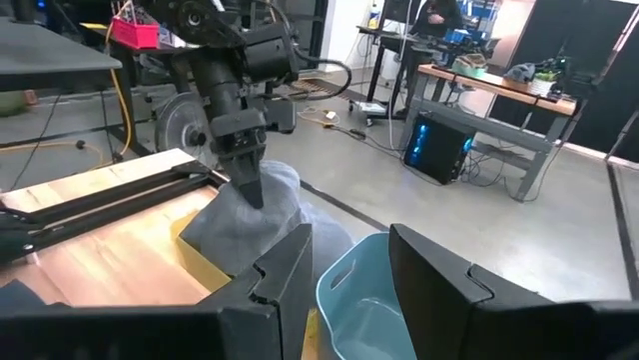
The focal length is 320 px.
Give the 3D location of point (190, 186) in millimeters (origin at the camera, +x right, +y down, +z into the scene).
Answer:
(-283, 12, 672)

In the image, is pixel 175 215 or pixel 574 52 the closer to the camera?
pixel 175 215

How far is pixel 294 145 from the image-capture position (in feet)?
10.163

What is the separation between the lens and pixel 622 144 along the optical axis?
12.449 feet

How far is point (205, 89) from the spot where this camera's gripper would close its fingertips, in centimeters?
35.2

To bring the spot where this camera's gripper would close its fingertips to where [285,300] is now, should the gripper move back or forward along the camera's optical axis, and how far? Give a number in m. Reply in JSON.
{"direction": "back", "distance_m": 0.046}

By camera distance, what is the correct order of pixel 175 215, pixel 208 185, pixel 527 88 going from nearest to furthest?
pixel 175 215 → pixel 208 185 → pixel 527 88

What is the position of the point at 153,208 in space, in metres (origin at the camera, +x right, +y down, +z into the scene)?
(-0.325, 0.052, 0.605)

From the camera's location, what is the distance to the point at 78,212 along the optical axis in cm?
54.8

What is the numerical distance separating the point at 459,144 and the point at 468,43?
1119 millimetres

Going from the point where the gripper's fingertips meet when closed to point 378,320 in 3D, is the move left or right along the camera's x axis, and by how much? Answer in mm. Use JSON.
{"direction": "right", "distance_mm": 66}

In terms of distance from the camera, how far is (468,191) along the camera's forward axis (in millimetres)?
2852

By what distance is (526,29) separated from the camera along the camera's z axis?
3.517 m

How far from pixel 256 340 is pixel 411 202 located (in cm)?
258.8

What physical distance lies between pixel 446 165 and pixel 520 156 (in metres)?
0.837

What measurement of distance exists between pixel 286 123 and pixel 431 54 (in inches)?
126.73

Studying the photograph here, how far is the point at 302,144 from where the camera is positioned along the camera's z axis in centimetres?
315.0

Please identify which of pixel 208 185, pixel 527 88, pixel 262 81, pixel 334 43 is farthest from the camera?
pixel 334 43

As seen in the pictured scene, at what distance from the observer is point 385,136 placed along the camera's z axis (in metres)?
3.655

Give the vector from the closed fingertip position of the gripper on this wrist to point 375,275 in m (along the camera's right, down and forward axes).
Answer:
(0.063, 0.121, 0.369)

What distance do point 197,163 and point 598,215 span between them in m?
3.490

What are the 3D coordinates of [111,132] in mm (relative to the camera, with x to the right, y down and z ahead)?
(-1834, -411, 2736)

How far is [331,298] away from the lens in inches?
16.21

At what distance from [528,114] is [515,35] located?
1334 mm

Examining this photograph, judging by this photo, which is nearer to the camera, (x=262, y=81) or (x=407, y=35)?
(x=262, y=81)

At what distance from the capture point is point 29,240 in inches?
18.26

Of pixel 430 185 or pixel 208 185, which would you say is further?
pixel 430 185
